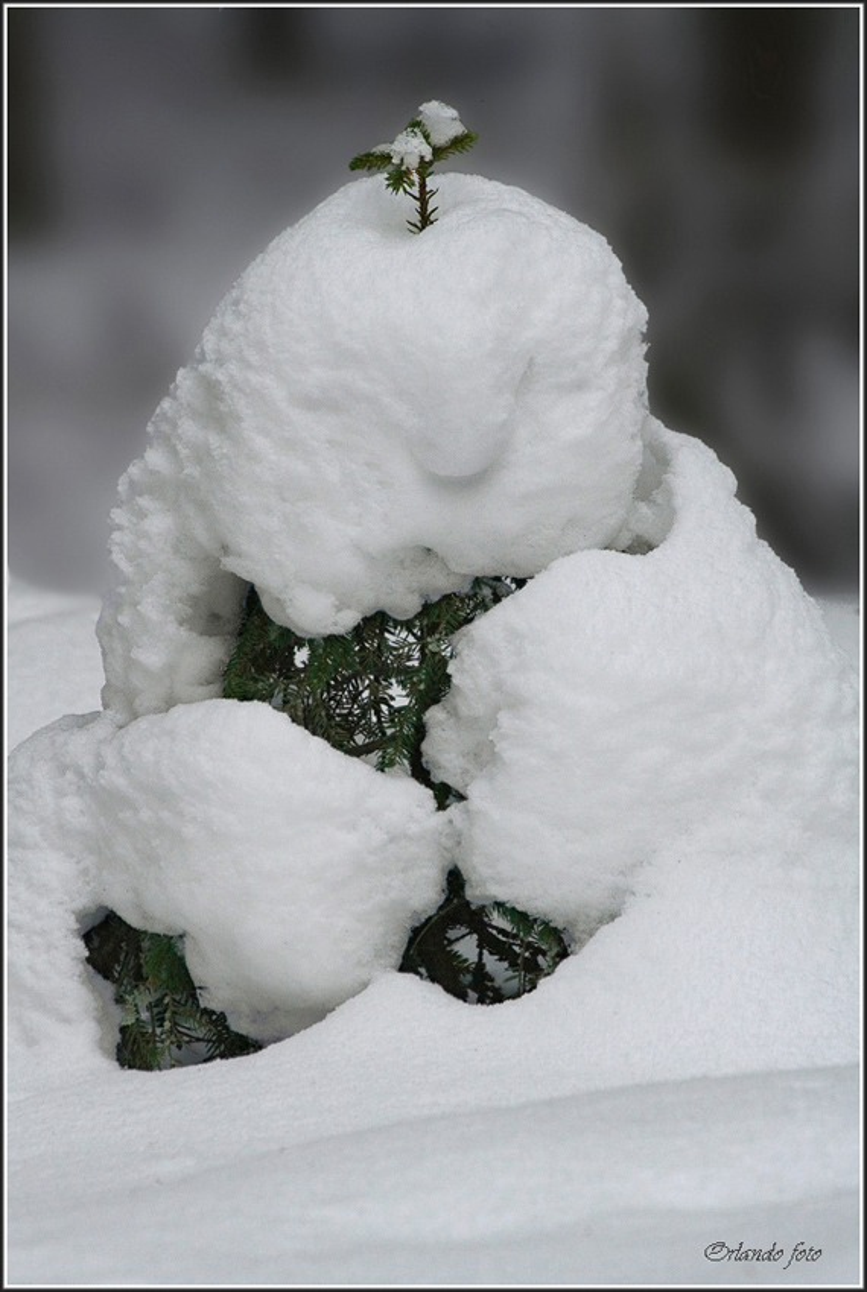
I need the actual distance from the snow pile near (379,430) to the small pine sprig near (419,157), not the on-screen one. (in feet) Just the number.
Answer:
0.6
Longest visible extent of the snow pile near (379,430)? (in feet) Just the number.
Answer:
1.5
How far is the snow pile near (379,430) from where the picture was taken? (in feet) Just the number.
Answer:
4.8
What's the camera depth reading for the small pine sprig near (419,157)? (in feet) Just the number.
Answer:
4.9
